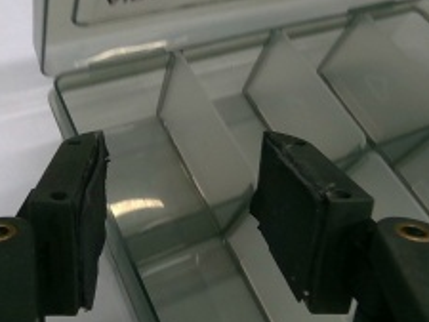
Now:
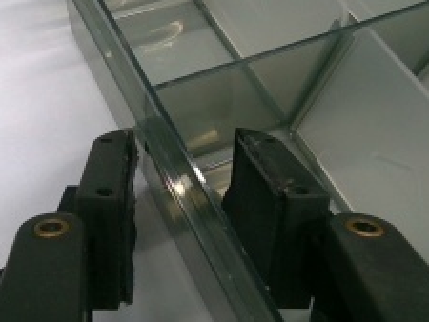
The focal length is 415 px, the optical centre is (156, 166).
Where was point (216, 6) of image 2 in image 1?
[175, 129]
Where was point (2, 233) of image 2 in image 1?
hidden
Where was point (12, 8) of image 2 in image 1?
[14, 116]
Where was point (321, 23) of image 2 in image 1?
[241, 178]
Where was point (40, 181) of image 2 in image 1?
hidden
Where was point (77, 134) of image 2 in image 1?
hidden
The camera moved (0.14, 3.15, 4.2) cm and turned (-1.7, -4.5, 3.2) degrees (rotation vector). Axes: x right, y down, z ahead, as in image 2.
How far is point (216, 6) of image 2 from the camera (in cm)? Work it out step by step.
In image 1: (175, 129)
Lens distortion: small
With the camera's turn undone = (175, 129) rotated by (1.7, 4.5, -3.2) degrees = (205, 114)
Parallax in y = 114 - 6 = 108 px
Pixels from centre = 114 - 166 = -52 px
Depth = (focal length · move down - pixels from centre · move ahead) / parallax = (415 · 3.15 - (-52) · 4.2) / 108 = (1307.25 - (-218.4)) / 108 = 1525.65 / 108 = 14.1 cm
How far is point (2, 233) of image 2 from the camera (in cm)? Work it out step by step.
In image 1: hidden, so can't triangulate
Depth ≈ 10.7 cm
